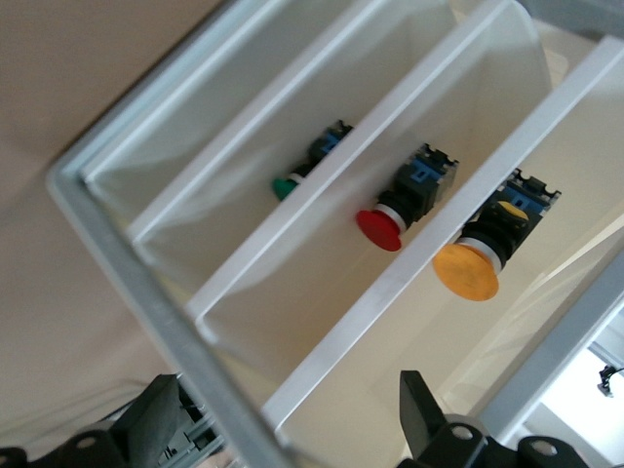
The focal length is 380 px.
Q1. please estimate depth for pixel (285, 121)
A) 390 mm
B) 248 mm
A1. B) 248 mm

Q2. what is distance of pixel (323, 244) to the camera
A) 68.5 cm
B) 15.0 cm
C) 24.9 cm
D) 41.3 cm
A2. C) 24.9 cm

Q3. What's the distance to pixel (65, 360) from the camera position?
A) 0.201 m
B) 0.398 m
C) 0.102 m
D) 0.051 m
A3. B) 0.398 m

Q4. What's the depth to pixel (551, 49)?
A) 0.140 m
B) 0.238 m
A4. B) 0.238 m

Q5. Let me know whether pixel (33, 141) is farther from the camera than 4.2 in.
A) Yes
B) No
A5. A) Yes

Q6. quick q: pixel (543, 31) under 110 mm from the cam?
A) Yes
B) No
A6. B) No

